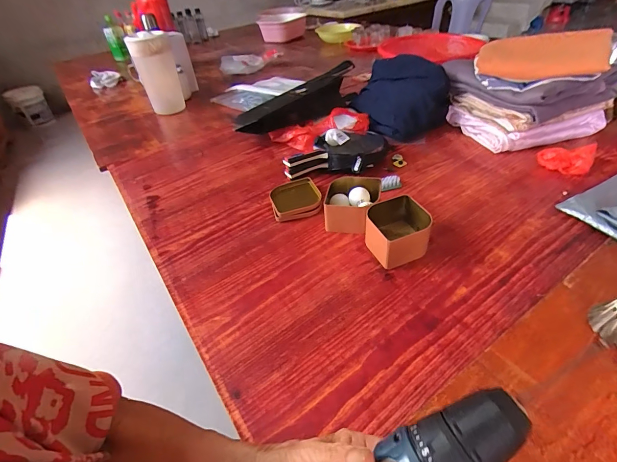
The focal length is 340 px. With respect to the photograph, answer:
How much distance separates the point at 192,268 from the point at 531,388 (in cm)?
51.9

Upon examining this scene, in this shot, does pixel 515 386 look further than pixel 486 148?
No

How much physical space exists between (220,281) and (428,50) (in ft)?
4.388

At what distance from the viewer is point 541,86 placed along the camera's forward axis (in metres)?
0.724

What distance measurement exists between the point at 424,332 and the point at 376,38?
1.687 meters

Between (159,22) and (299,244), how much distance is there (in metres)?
1.478

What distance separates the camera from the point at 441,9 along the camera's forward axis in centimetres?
234.1

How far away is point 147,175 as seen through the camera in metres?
0.860

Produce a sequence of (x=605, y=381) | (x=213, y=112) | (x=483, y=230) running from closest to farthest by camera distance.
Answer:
1. (x=605, y=381)
2. (x=483, y=230)
3. (x=213, y=112)

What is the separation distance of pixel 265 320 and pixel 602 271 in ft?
1.692

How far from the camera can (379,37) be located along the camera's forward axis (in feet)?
5.647

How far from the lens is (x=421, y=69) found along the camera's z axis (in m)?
0.945

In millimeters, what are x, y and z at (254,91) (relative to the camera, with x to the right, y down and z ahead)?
(-173, -450, 1099)

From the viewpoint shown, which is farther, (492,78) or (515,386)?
(492,78)

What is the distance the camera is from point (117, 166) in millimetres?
906

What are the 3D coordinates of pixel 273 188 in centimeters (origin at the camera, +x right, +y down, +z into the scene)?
(-7.7, -9.4, 75.7)

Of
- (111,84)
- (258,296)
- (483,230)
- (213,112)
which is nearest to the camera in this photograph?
(258,296)

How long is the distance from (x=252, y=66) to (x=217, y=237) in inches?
44.87

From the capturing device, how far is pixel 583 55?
75.8 cm

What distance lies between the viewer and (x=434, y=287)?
0.523 metres

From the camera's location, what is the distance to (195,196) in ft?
2.527

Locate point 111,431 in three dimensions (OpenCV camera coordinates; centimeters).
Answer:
(-17.3, 17.7, 29.8)

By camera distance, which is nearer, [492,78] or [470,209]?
[470,209]
